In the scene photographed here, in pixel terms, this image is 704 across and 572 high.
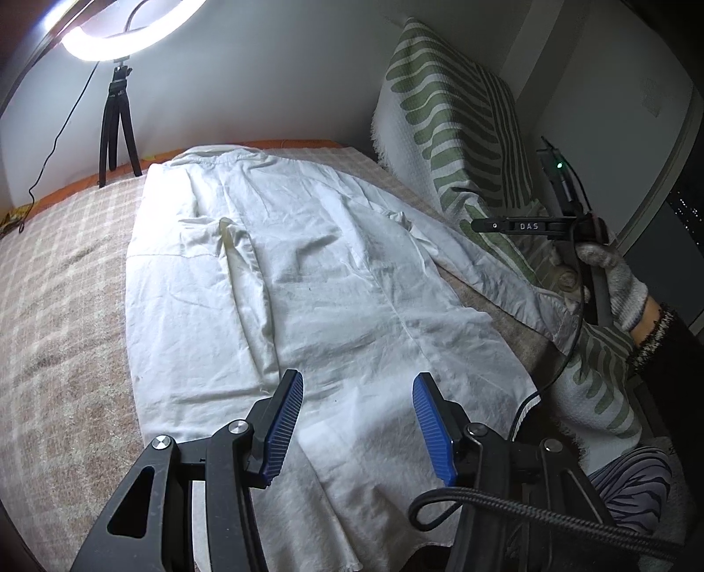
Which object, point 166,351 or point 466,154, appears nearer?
point 166,351

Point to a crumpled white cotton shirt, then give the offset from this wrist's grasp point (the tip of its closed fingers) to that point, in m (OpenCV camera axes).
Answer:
(286, 286), offset (-0.061, -0.052, 0.109)

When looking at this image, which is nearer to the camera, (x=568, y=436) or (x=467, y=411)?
(x=467, y=411)

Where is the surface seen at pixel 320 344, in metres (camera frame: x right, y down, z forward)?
(-0.027, 0.031, 0.213)

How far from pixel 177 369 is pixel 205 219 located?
0.580ft

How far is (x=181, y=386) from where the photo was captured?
142 millimetres

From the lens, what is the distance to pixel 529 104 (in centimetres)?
67.8

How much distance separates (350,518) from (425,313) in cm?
20.0

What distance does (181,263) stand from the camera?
20.5 centimetres

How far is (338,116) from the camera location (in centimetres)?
53.5

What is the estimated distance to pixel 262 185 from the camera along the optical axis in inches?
13.66

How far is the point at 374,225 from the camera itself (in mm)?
339

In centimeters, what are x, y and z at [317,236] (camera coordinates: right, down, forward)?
(-4.2, -7.8, 29.8)

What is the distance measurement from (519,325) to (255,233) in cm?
35.7

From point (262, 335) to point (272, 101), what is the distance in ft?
1.68

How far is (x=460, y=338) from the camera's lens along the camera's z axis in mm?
259

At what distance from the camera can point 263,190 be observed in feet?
1.12

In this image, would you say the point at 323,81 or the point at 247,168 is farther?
the point at 323,81
